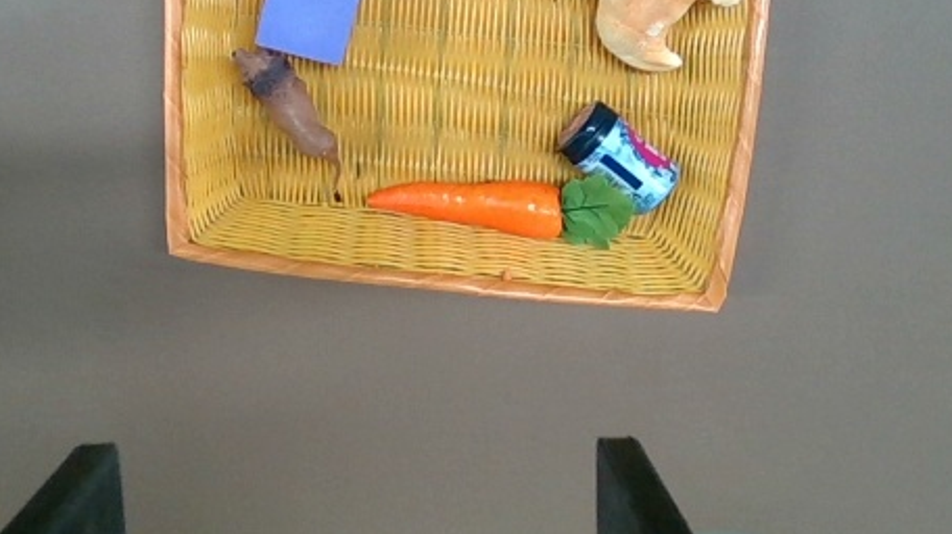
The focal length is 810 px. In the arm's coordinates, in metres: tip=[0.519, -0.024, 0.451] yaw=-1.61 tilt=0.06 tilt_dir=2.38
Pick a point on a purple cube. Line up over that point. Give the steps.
Purple cube: at (312, 3)
Spot straight below the gripper: (420, 140)
Error right in the image ≈ -0.068 m
Error up in the image ≈ 0.099 m
Image right, in the arm's axes = (cos(yaw), sin(yaw)) = (cos(-1.61), sin(-1.61)) = (-0.039, -0.999)
Image up, in the arm's axes = (-sin(yaw), cos(yaw)) = (0.999, -0.039)
Move = error right × image right + error up × image up = -0.068 × (-0.039, -0.999) + 0.099 × (0.999, -0.039) = (0.102, 0.064) m
Goal = tip + move = (0.519, -0.024) + (0.102, 0.064) = (0.621, 0.040) m
Distance to move = √(0.102² + 0.064²) = 0.120 m
Already lined up (within 0.02 m)? 0.120 ≥ 0.02, so no
